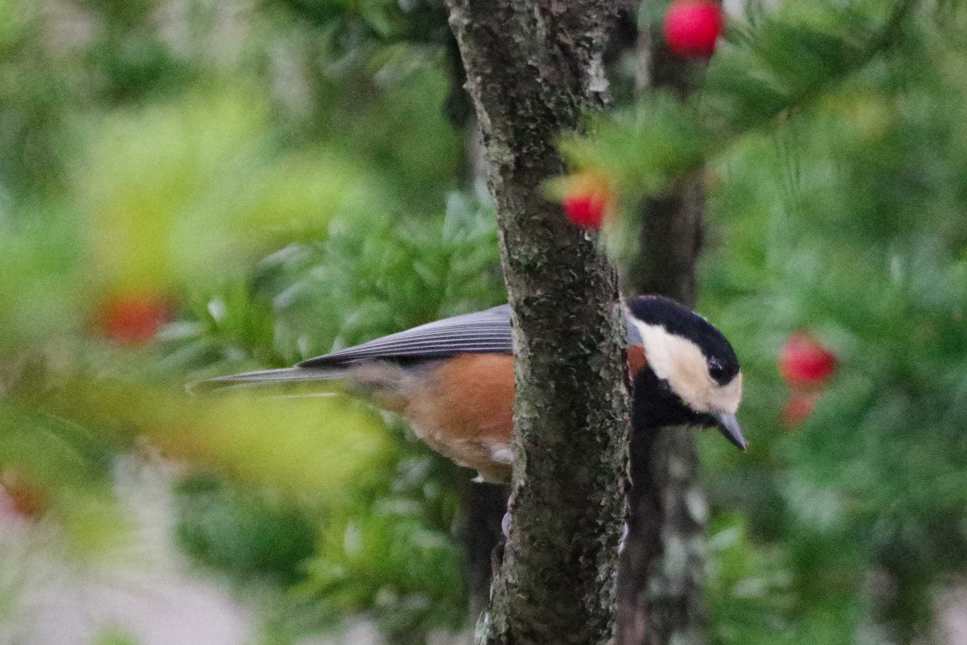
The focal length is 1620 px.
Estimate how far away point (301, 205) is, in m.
0.186
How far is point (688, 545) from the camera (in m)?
0.341
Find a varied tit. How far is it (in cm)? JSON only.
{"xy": [481, 377], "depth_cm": 38.8}
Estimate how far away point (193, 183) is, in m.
0.183
